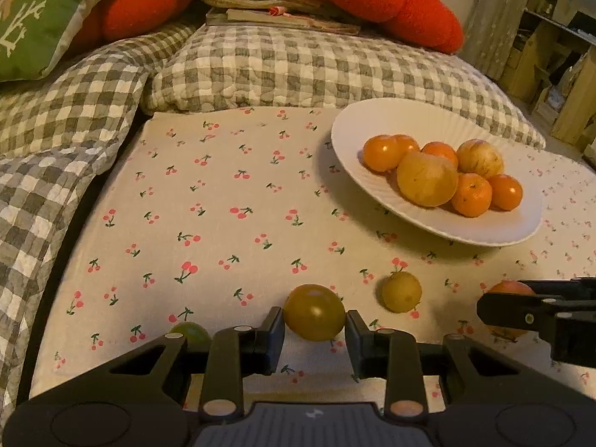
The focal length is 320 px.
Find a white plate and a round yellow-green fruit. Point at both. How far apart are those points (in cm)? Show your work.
White plate: at (493, 229), depth ≈ 22.8 cm
Round yellow-green fruit: at (314, 311), depth ≈ 14.3 cm
Gap across the image ≈ 15.2 cm
Depth gap = 22.8 − 14.3 = 8.5 cm
Straight-line distance = √(gap across the image² + depth gap²) = √(15.2² + 8.5²) = 17.4 cm
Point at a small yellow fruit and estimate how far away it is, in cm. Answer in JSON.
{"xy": [402, 292], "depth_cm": 19.3}
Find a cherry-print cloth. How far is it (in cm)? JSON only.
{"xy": [221, 216], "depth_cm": 23.9}
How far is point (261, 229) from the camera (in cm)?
23.6
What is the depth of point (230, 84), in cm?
32.0
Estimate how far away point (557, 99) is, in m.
1.362
